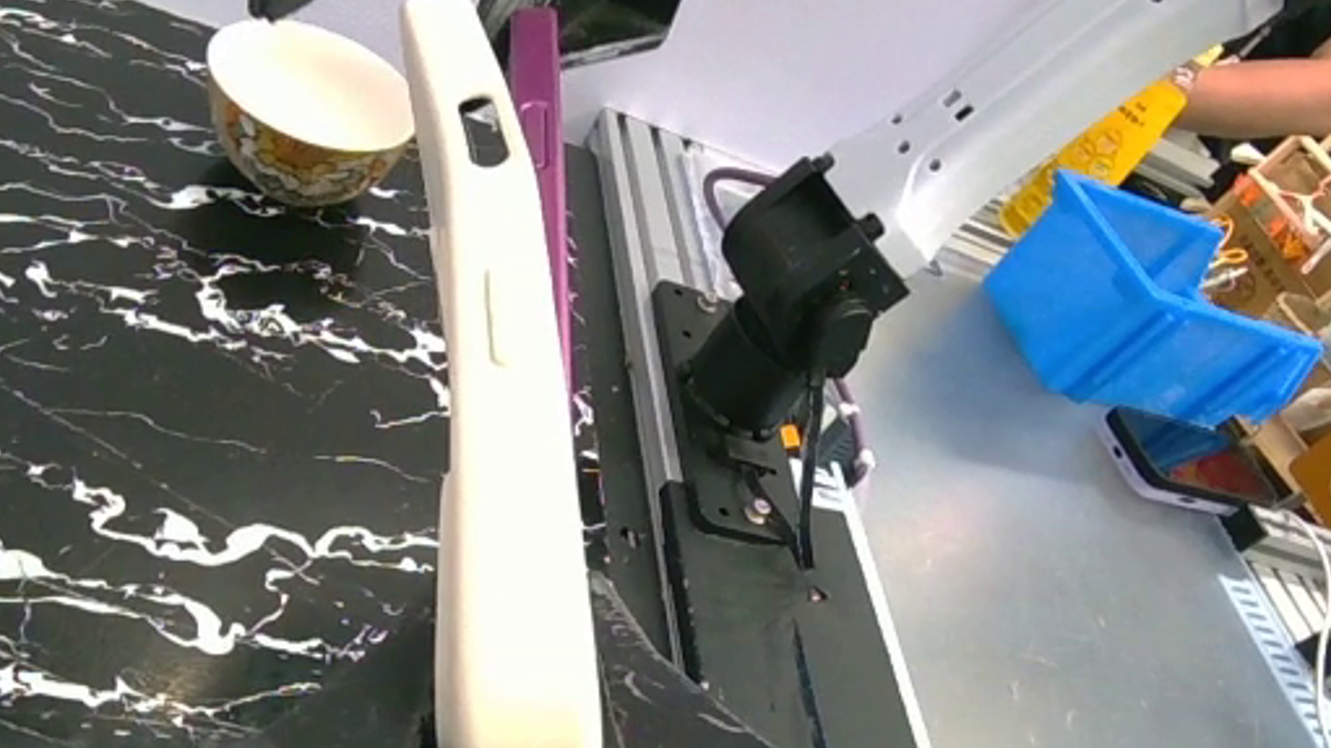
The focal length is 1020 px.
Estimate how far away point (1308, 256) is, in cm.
310.8
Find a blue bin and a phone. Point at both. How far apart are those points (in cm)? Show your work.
Blue bin: at (1100, 301), depth ≈ 76.7 cm
Phone: at (1186, 467), depth ≈ 79.0 cm
Difference across the image ≈ 15.0 cm
Depth difference = 79.0 − 76.7 = 2.3 cm
Total distance = √(difference across the image² + depth difference²) = √(15.0² + 2.3²) = 15.2 cm
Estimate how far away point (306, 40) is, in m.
0.580
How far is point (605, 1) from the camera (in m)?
0.223
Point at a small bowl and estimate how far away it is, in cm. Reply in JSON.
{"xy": [300, 102], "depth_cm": 57.6}
